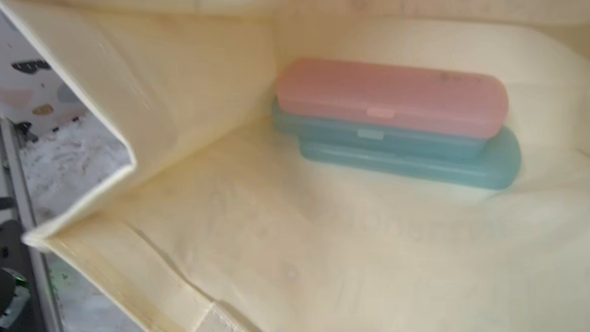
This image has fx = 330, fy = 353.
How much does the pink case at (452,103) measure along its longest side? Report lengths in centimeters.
That's around 20.2 centimeters.
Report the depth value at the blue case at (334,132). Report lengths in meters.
Roughly 0.316 meters.
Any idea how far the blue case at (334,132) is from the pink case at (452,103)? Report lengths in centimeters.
It comes to 10.5 centimeters.
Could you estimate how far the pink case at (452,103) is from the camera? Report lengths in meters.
0.278 meters, roughly.
